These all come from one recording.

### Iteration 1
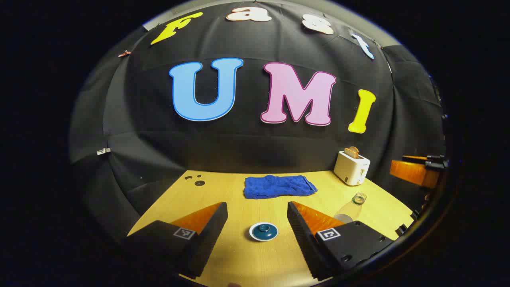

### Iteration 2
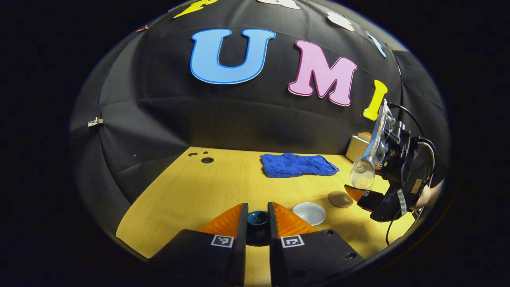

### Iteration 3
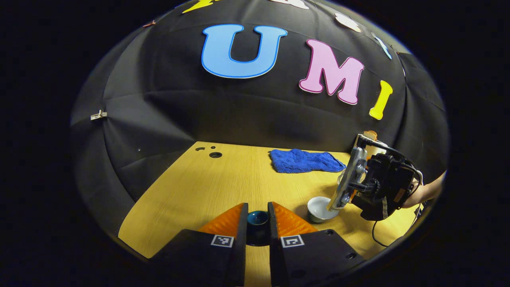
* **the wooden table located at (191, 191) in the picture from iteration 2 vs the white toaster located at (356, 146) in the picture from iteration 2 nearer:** The wooden table.

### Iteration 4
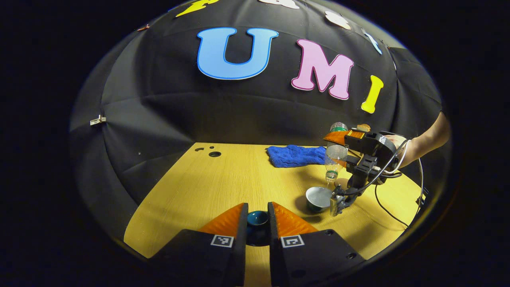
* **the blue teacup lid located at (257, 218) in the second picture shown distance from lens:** 0.116 m.

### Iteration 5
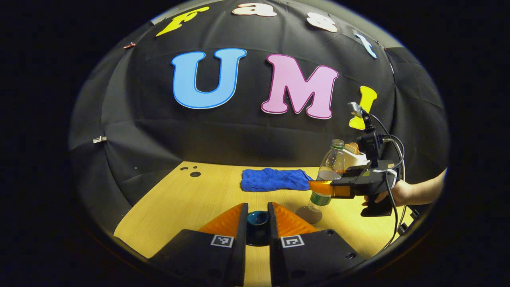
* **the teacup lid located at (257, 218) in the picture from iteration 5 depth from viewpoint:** 0.115 m.
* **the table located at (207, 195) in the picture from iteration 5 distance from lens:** 0.439 m.

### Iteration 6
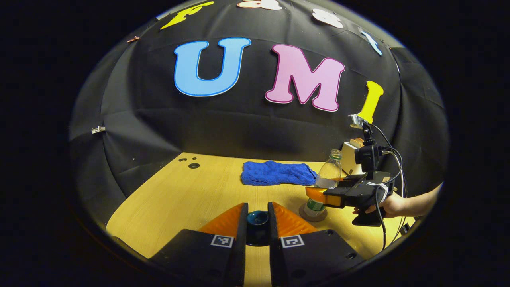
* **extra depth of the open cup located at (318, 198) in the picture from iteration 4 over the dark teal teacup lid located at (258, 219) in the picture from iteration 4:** 0.162 m.
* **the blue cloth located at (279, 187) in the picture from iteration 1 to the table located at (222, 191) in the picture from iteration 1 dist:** 0.262 m.
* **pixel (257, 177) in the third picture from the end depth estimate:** 0.415 m.
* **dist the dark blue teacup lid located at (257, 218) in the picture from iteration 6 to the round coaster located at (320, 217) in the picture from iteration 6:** 0.303 m.
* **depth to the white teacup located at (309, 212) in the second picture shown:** 0.248 m.
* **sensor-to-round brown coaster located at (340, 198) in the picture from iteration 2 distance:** 0.327 m.
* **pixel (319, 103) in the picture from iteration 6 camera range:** 0.503 m.
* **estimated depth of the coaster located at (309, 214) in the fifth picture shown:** 0.354 m.
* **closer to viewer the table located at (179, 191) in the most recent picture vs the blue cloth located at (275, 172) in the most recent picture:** The table.
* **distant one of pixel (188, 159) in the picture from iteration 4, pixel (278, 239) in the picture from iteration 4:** Pixel (188, 159) in the picture from iteration 4.
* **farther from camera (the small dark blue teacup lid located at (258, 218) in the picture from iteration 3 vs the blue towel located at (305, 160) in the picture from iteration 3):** The blue towel.
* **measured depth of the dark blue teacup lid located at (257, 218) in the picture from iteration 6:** 0.116 m.
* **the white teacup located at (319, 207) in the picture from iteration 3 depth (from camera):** 0.249 m.
